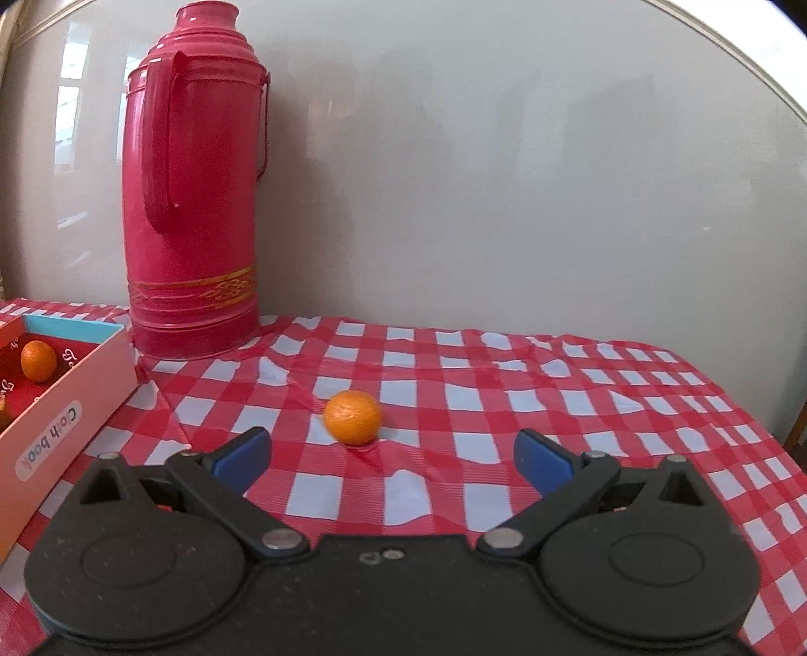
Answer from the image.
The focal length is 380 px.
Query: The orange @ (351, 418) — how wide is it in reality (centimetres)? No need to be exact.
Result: About 4 centimetres
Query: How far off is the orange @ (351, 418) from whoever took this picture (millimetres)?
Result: About 232 millimetres
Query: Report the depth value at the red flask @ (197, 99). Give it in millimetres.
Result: About 229 millimetres
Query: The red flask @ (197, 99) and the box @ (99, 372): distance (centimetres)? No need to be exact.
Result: About 23 centimetres
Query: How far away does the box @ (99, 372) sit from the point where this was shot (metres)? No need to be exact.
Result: About 0.21 metres
